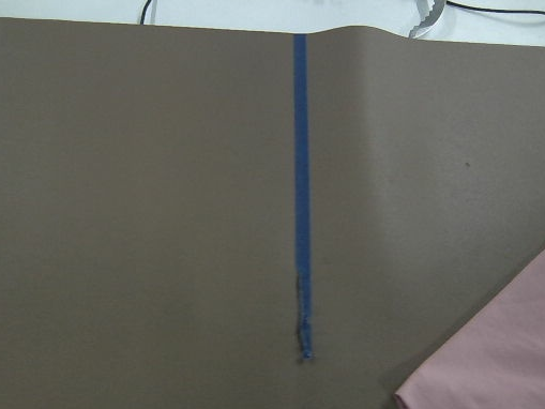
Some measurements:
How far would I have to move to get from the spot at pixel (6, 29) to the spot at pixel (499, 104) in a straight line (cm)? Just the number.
38.7
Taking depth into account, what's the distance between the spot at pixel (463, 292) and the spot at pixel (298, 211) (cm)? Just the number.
11.9
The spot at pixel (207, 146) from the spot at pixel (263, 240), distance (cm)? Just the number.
8.1
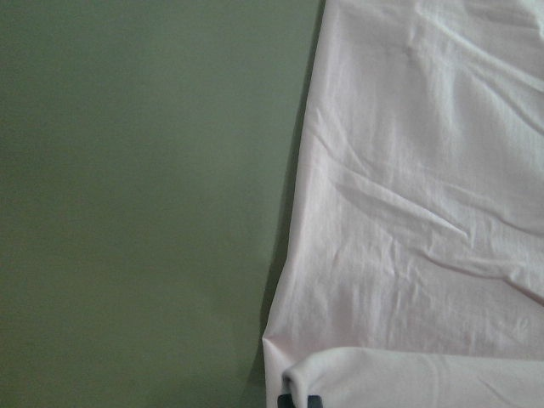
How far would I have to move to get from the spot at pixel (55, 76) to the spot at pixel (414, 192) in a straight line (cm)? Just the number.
23.5
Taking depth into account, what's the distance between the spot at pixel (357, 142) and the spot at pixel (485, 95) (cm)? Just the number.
9.7
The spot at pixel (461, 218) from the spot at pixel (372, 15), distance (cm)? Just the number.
14.7
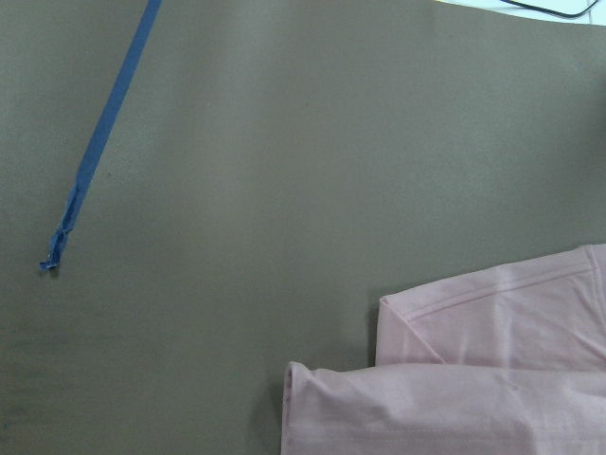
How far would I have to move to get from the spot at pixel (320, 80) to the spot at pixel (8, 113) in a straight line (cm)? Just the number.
20.0
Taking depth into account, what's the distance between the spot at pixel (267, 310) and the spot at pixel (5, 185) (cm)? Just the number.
17.0
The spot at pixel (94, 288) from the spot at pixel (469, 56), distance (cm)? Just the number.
29.2
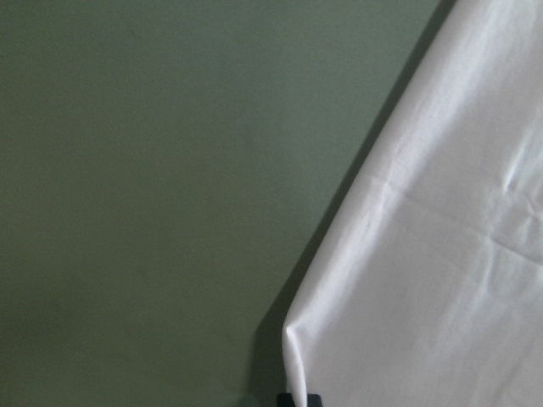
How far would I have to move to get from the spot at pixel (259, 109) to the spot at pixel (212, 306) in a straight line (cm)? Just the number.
8.1
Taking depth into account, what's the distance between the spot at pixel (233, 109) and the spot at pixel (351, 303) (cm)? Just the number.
9.1
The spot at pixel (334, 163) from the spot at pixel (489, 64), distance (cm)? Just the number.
7.6
